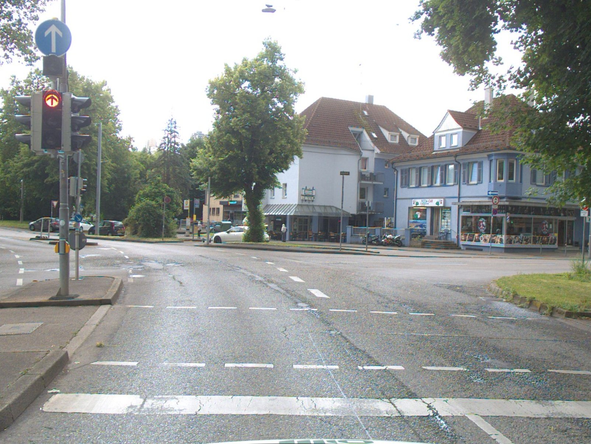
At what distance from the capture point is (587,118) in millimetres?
16504

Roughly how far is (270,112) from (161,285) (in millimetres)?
22010

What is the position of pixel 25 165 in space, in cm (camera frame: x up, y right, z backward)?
(623, -3161, -6968)

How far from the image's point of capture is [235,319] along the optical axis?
910cm

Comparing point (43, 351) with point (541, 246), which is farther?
point (541, 246)

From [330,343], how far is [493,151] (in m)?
39.7

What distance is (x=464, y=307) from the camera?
11.5 m

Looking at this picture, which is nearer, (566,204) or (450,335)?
(450,335)

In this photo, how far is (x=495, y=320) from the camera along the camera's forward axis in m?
9.98

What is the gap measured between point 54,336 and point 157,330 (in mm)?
1297

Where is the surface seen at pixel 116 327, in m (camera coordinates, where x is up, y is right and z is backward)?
(-1.37, -2.45, -8.17)

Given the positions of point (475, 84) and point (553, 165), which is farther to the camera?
point (475, 84)

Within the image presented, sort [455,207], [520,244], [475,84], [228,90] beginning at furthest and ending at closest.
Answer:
[455,207]
[520,244]
[228,90]
[475,84]

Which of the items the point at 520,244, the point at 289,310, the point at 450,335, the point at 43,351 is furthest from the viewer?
the point at 520,244

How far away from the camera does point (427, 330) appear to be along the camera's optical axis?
868 centimetres

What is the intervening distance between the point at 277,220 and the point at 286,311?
180ft

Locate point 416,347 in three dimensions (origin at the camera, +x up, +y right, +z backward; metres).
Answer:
(-1.48, 1.50, -7.42)

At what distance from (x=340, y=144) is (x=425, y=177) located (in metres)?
10.0

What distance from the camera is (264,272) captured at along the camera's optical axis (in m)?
17.6

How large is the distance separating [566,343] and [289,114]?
90.9ft

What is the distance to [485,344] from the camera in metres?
7.93

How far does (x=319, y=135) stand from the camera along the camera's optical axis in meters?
58.4

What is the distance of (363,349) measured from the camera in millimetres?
7248
